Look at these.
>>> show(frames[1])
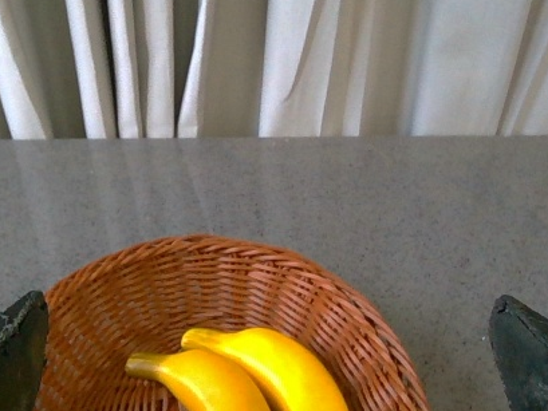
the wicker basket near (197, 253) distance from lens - 0.362 m.
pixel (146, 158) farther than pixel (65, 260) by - 0.141 m.
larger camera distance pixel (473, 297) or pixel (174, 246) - Pixel (473, 297).
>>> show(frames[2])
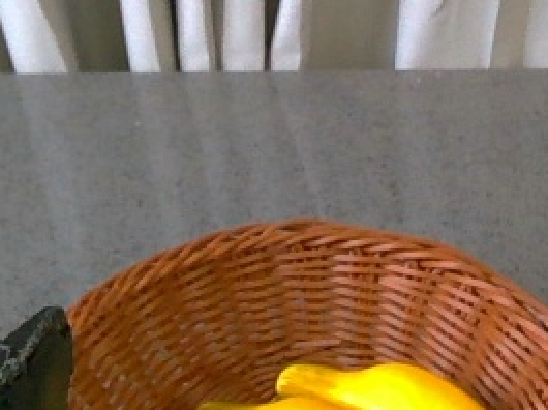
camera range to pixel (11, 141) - 0.571 m.
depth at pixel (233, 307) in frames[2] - 0.373 m.
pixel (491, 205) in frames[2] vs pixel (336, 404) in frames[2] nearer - Pixel (336, 404) in frames[2].
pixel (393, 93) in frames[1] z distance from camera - 0.626 m.
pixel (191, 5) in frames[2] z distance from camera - 0.606 m.
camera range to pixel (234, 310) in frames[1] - 0.370 m.
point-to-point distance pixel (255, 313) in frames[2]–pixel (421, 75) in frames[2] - 0.301 m.
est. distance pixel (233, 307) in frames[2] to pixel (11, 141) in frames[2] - 0.269 m.
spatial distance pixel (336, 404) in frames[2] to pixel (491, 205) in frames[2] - 0.203 m.
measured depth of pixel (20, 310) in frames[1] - 0.086 m.
